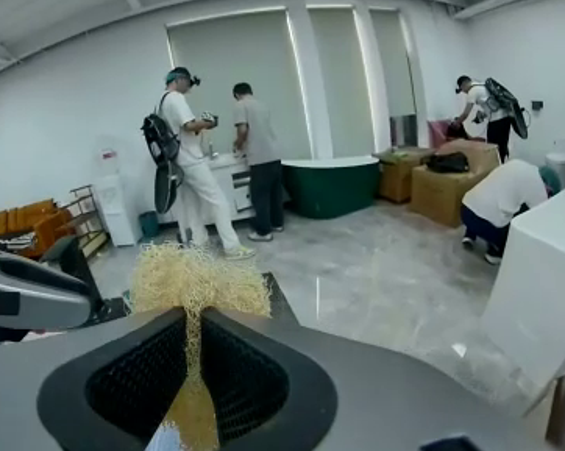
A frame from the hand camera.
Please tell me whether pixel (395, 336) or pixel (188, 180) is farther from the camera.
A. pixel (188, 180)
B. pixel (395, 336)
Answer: A.
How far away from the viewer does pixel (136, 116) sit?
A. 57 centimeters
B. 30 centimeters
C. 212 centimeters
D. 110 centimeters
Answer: C.
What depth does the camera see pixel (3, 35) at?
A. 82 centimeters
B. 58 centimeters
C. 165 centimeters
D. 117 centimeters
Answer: A.
